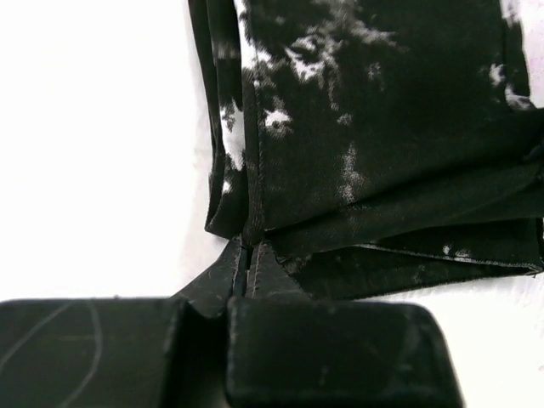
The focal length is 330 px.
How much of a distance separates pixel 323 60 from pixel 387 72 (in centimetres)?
3.6

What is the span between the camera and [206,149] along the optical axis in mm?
237

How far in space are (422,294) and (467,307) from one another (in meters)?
0.030

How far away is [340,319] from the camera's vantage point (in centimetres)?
3.3

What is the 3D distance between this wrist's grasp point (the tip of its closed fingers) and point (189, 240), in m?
0.089

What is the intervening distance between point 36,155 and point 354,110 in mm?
227

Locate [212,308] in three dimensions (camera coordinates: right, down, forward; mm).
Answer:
(-12, 22, 72)

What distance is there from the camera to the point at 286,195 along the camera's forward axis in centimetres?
14.4

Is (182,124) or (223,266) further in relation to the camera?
(182,124)

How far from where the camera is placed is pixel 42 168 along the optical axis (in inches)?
9.48

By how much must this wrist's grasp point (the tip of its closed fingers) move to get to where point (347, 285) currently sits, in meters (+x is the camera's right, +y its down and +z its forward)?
(0.051, 0.027, 0.036)

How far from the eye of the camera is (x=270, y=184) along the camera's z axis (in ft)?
0.473

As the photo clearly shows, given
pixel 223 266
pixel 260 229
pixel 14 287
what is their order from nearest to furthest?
pixel 223 266, pixel 260 229, pixel 14 287

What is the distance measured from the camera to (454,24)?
0.648 ft

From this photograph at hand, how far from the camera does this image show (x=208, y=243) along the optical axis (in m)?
0.224

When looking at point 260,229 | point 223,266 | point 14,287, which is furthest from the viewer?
point 14,287

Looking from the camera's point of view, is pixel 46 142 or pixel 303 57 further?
pixel 46 142

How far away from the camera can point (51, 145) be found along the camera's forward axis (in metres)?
0.244

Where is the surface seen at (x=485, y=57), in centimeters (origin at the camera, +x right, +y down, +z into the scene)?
(13.0, -8.8, 19.4)

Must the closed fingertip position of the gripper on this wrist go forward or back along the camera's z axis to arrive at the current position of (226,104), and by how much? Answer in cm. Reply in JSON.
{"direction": "forward", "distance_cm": 2.9}

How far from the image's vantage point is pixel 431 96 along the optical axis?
0.178 meters

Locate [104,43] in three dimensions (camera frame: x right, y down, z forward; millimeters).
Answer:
(-126, -128, 258)

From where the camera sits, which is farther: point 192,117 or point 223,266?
point 192,117

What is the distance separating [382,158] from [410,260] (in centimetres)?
6.9

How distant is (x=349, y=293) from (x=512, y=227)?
0.101 meters

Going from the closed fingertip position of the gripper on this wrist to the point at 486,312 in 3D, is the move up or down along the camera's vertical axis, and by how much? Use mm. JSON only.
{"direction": "down", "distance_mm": 49}

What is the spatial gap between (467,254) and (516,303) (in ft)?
0.184
